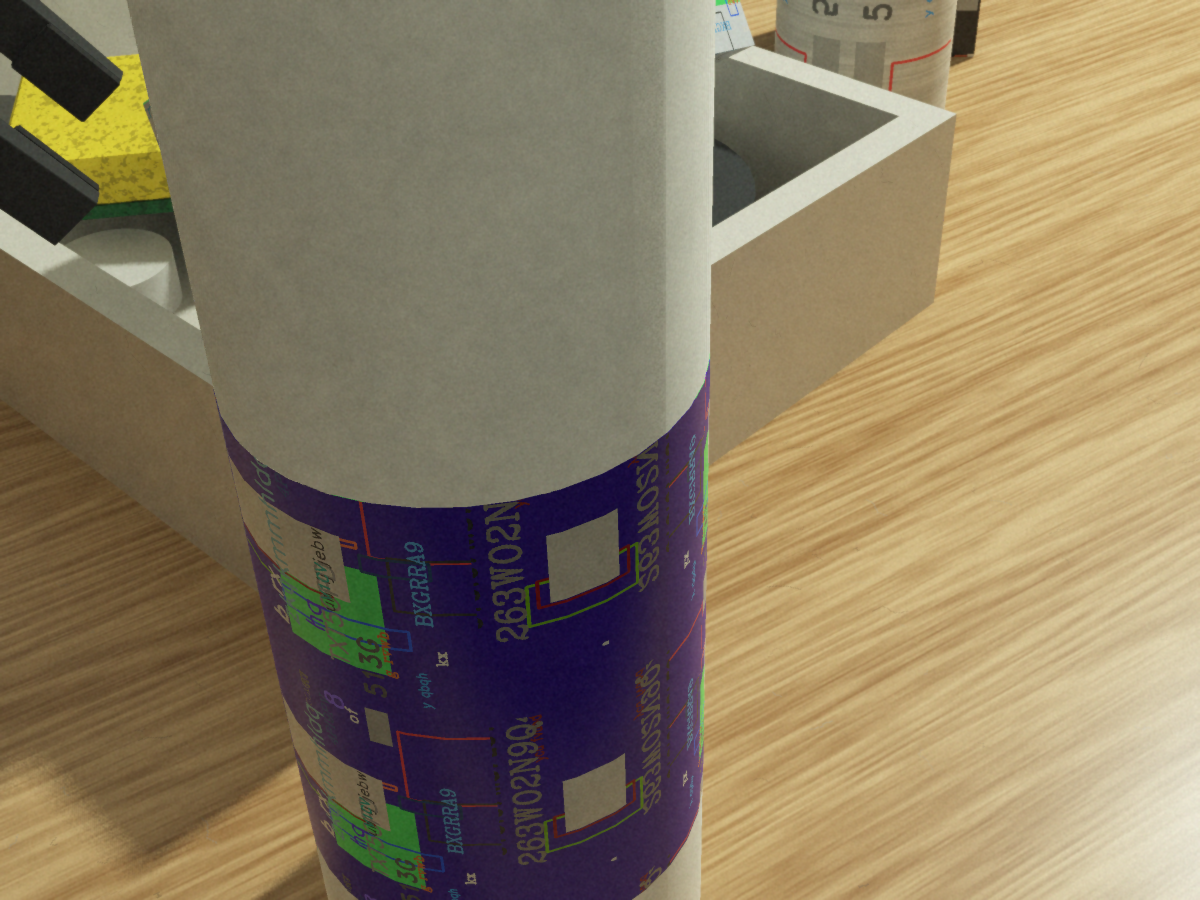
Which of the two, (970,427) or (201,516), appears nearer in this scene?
(201,516)

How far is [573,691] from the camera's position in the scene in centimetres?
27.5

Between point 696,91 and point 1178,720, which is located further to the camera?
point 1178,720

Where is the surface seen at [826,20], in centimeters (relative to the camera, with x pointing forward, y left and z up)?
(62.2, -9.0, 17.2)

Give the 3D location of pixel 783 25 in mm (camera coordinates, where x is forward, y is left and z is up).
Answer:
(643, -76, 175)

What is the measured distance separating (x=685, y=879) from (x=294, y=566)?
12.8 cm

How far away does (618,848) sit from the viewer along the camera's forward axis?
0.308 metres

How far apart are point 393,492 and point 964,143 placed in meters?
0.484

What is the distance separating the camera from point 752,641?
435 millimetres

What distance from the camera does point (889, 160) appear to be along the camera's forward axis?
1.650 ft

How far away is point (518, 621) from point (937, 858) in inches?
6.50

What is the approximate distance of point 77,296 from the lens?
44.8 centimetres

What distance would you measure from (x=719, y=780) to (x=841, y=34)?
0.343 meters

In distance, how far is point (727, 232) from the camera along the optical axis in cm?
46.6

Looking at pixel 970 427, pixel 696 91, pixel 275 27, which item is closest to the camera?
pixel 275 27

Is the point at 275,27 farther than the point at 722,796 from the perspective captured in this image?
No

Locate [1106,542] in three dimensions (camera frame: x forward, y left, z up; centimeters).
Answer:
(46.4, -15.1, -2.8)

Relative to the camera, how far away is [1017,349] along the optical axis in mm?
544

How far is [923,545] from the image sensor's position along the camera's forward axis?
0.465 meters

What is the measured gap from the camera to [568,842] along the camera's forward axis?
11.78 inches

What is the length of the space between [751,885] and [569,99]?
226 mm

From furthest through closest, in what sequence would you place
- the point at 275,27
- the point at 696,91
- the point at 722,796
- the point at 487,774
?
the point at 722,796, the point at 487,774, the point at 696,91, the point at 275,27

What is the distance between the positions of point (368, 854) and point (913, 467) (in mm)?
248
